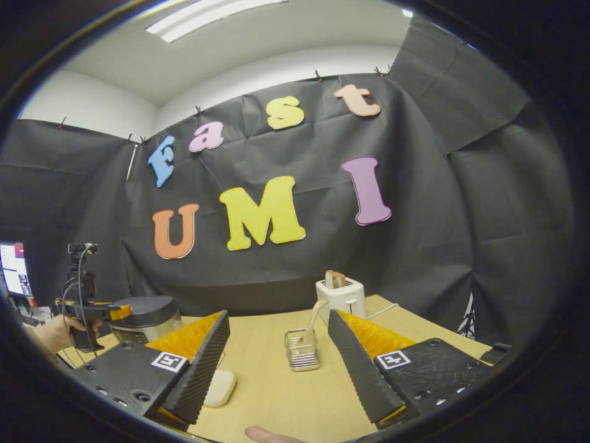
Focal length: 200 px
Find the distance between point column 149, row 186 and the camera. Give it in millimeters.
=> 1014
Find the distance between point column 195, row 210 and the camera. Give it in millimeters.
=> 928
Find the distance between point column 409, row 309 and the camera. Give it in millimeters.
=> 700
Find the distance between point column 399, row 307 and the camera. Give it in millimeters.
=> 617
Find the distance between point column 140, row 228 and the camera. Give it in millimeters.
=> 946
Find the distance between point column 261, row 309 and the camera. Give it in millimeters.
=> 797
